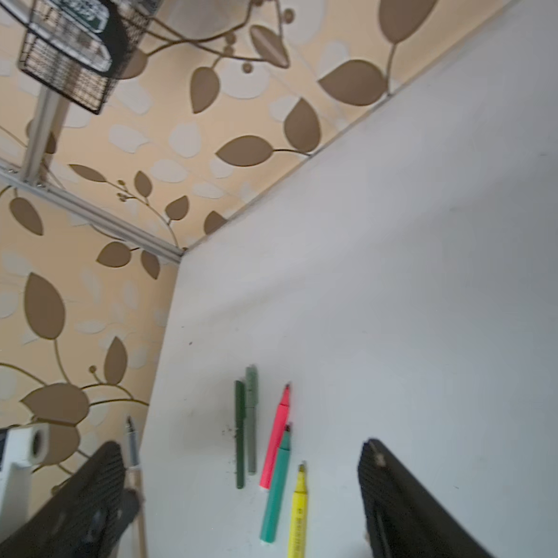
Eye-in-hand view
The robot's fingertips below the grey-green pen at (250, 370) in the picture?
Yes.
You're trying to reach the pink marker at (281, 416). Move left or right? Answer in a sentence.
With respect to the fingers, the pink marker at (281, 416) is located on the right.
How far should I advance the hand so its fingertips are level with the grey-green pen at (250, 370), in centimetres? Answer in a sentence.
The fingertips would draw level with the grey-green pen at (250, 370) after a forward move of 31.6 cm.
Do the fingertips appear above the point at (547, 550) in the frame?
Yes.
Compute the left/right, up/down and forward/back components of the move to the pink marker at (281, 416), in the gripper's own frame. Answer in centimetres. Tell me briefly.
Go 5.6 cm right, 24.7 cm down and 22.8 cm forward.
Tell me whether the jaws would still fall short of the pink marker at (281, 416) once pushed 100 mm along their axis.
yes
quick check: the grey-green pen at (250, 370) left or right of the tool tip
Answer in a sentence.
The lateral correction needed for the grey-green pen at (250, 370) is to the right.
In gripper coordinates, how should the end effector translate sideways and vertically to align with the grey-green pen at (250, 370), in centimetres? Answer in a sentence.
It's 1.9 cm right and 25.5 cm down in the gripper's frame.
